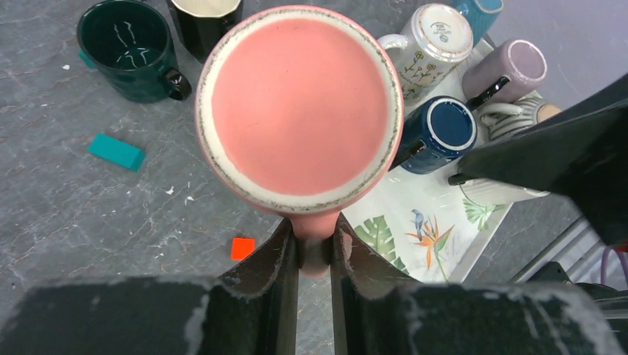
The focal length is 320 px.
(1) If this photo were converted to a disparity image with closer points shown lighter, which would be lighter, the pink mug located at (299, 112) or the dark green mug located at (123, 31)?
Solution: the pink mug
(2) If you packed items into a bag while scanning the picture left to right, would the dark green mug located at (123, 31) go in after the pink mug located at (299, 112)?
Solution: no
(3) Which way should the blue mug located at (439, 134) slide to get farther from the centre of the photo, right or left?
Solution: right
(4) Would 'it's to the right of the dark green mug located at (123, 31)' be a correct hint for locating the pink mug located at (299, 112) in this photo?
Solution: yes
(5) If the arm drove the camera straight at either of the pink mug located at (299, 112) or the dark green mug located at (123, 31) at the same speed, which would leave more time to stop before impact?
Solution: the dark green mug
